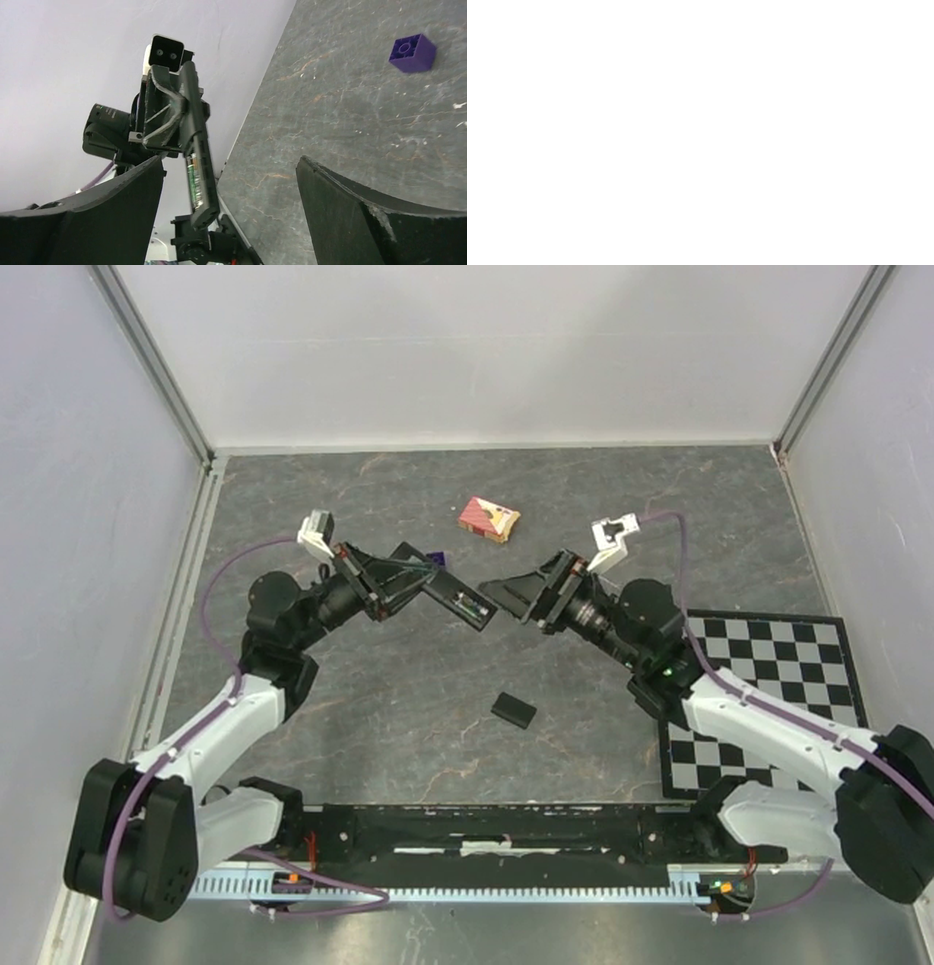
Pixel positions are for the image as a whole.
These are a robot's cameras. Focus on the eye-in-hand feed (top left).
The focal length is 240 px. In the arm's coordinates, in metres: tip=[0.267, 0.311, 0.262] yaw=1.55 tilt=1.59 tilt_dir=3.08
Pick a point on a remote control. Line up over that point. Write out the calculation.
Remote control: at (196, 149)
Going straight down, the gripper lands at: (430, 233)
Error right in the image ≈ -0.026 m
Error up in the image ≈ 0.019 m
Image right, in the arm's axes = (cos(yaw), sin(yaw)) = (cos(1.55), sin(1.55)) = (0.021, 1.000)
Image up, in the arm's axes = (-sin(yaw), cos(yaw)) = (-1.000, 0.021)
Move = error right × image right + error up × image up = -0.026 × (0.021, 1.000) + 0.019 × (-1.000, 0.021) = (-0.020, -0.026) m
Goal = tip + move = (0.267, 0.311) + (-0.020, -0.026) = (0.247, 0.285) m
Length of the move = √((-0.020)² + (-0.026)²) = 0.033 m
Lined up before moving (within 0.02 m)? 0.033 ≥ 0.02, so no
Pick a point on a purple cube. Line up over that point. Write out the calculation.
Purple cube: at (412, 52)
Going straight down, the gripper lands at: (430, 233)
Error right in the image ≈ 0.096 m, after correcting for the viewing angle (in raw pixels, the point is left of the landing spot)
Error up in the image ≈ 0.183 m
Image right, in the arm's axes = (cos(yaw), sin(yaw)) = (cos(1.55), sin(1.55)) = (0.021, 1.000)
Image up, in the arm's axes = (-sin(yaw), cos(yaw)) = (-1.000, 0.021)
Move = error right × image right + error up × image up = 0.096 × (0.021, 1.000) + 0.183 × (-1.000, 0.021) = (-0.181, 0.100) m
Goal = tip + move = (0.267, 0.311) + (-0.181, 0.100) = (0.086, 0.411) m
Length of the move = √((-0.181)² + 0.100²) = 0.207 m
Lined up before moving (within 0.02 m)? 0.207 ≥ 0.02, so no
